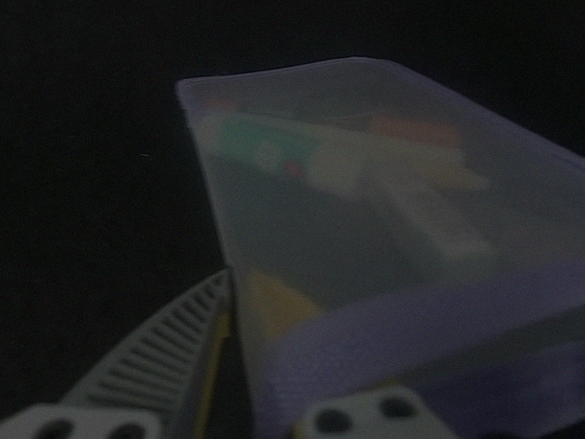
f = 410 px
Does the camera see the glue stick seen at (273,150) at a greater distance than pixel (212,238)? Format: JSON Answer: {"answer": false}
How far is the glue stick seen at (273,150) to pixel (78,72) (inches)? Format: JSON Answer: {"answer_in": 5.4}
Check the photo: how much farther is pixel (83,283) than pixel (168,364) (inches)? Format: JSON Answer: {"answer_in": 6.6}
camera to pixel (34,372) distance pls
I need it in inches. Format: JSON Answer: {"answer_in": 10.3}
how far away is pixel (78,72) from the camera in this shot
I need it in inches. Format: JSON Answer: {"answer_in": 10.2}
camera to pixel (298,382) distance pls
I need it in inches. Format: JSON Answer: {"answer_in": 3.4}
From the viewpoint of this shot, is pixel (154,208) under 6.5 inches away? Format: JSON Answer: {"answer": false}
